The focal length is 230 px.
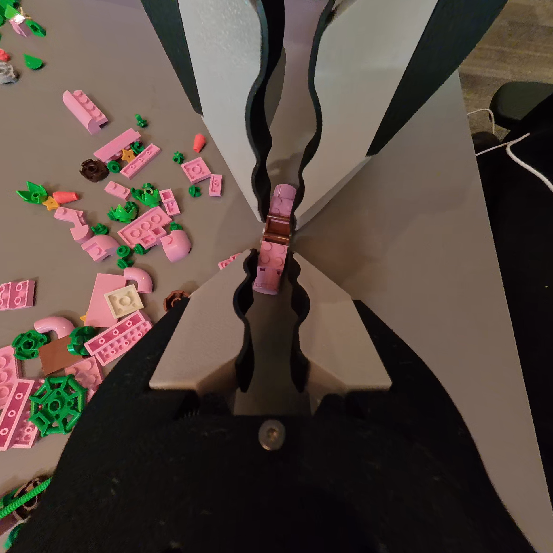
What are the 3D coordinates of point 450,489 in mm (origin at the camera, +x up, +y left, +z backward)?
(-39, -32, -43)

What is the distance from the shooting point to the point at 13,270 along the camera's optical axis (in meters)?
0.14

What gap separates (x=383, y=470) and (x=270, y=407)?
103 millimetres

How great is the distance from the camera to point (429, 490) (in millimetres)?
43

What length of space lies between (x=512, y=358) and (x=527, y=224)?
0.10 metres

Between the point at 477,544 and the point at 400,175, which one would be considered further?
the point at 400,175

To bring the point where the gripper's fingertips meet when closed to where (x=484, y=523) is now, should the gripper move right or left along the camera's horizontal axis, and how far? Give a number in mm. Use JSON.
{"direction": "right", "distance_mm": 36}

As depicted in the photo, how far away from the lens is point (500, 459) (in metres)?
0.14

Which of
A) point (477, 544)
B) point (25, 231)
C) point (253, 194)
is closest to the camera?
point (477, 544)

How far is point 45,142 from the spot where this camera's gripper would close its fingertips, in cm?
18.7

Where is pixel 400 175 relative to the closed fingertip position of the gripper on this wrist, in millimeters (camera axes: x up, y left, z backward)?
(67, -101, -35)

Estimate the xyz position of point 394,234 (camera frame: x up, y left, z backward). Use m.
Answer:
(0.031, -0.089, -0.174)

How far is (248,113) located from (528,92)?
0.46 m

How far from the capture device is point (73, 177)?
0.534 ft

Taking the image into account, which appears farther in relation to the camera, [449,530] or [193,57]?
[193,57]

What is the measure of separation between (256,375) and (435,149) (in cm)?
23.1

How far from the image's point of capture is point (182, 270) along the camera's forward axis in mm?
153

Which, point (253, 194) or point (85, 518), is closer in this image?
point (85, 518)

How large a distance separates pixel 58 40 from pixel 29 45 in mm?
22

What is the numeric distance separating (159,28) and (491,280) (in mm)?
231

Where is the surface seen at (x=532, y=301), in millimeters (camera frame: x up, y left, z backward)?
(-17, -179, -162)

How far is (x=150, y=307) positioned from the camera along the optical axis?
0.14m

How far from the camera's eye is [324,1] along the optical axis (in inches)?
9.23

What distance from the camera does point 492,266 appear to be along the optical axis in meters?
0.17

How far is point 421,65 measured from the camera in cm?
6.1

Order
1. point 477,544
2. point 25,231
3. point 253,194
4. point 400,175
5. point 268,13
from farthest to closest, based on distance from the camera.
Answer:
point 400,175 > point 25,231 > point 253,194 > point 268,13 > point 477,544

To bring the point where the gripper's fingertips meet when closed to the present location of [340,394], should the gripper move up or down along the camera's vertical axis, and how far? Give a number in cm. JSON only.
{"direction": "down", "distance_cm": 4.7}
